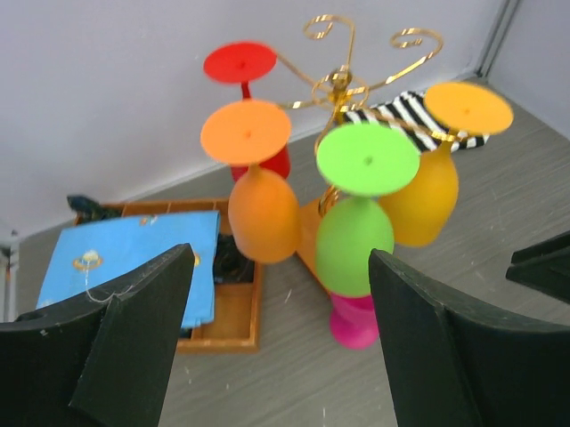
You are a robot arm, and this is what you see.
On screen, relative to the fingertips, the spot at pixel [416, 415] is lower.
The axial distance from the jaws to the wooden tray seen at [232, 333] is 116 millimeters.
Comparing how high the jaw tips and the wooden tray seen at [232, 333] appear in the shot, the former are higher.
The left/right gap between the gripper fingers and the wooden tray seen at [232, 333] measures 78 millimeters left.
